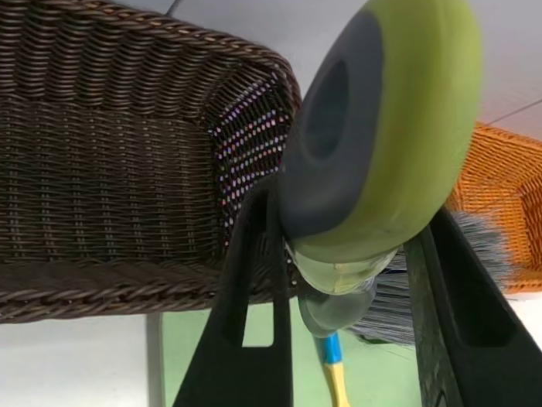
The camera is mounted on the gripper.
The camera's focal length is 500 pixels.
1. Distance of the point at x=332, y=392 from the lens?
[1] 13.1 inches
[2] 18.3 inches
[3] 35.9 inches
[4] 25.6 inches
[2] 18.3 inches
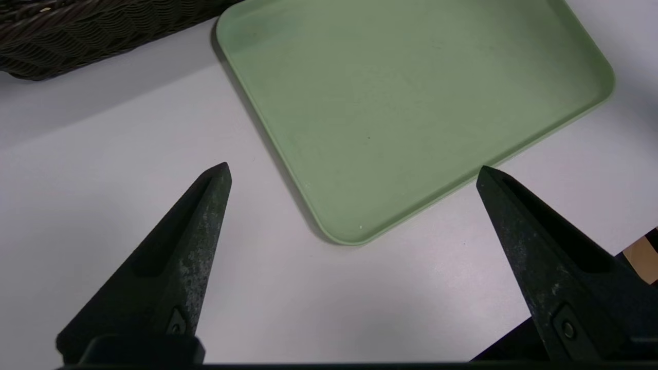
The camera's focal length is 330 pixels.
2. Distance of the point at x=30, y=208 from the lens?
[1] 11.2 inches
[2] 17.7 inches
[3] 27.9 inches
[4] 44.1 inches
[1] 11.2 inches
